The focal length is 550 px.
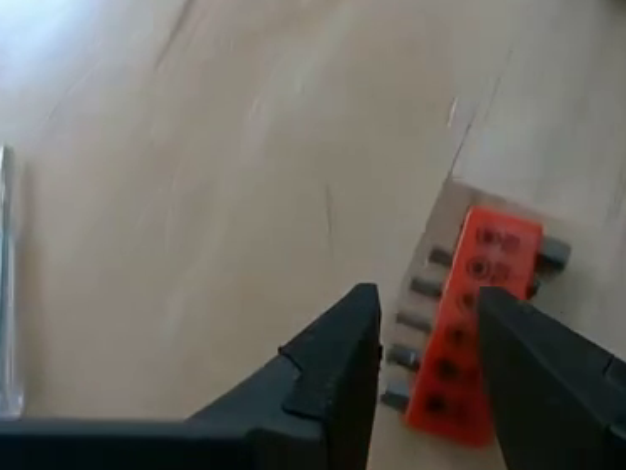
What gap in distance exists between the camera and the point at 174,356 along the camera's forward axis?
132mm

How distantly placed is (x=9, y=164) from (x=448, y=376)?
0.130 metres

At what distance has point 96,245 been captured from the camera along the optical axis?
146mm

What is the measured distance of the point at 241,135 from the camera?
148 mm

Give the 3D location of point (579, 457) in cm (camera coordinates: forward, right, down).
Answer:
(6.1, 3.1, 2.6)

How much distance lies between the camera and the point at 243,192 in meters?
0.142

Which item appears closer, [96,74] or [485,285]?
[485,285]

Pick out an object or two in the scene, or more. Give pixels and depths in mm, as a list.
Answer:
- small red bit holder (470, 322): 106 mm

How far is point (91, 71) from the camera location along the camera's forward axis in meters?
0.164

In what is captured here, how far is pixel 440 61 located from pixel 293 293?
73 millimetres

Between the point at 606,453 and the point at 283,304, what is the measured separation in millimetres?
86

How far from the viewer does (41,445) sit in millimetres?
38

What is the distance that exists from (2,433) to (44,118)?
0.468ft

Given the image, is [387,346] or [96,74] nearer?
[387,346]

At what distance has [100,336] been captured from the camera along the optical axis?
0.138m

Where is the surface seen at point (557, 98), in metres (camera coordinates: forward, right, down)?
(0.135, 0.064, -0.036)

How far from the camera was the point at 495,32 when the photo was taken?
5.65 inches
